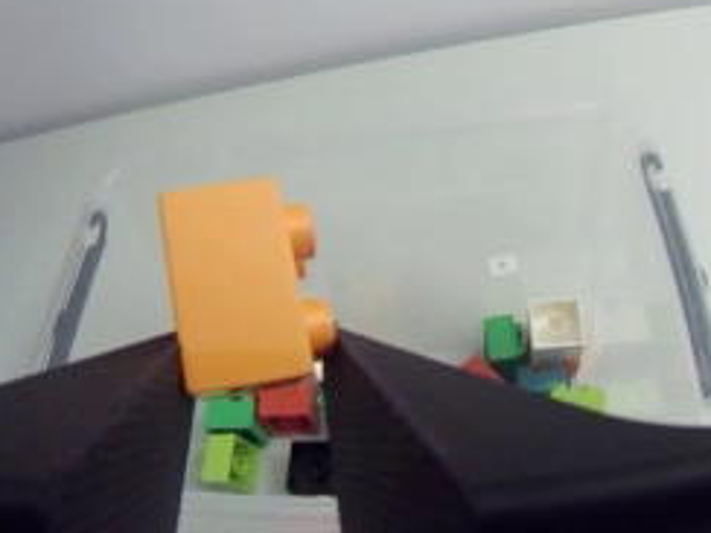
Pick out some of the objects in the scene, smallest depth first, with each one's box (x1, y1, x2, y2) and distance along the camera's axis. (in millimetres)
- green toy block: [198, 434, 259, 495]; 361 mm
- green toy block: [484, 315, 527, 379]; 365 mm
- red toy block: [254, 376, 318, 434]; 379 mm
- green toy block: [204, 393, 268, 449]; 386 mm

